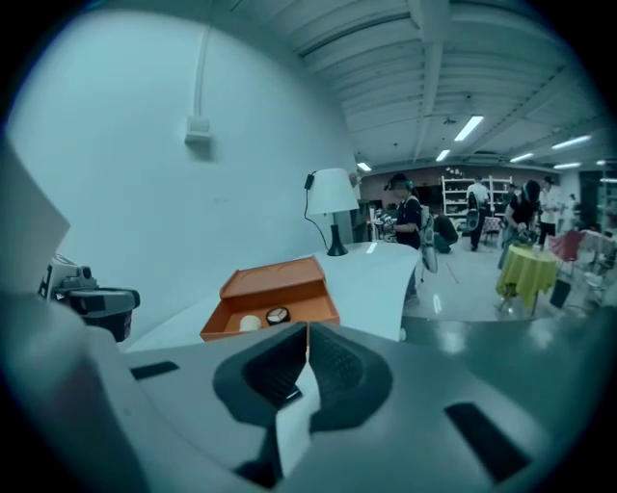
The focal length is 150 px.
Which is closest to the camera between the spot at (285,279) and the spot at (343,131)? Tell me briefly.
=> Closer: the spot at (285,279)
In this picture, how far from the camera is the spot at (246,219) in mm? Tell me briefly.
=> It's roughly 563 millimeters from the lens.
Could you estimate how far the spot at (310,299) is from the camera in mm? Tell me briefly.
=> That's 339 millimeters.
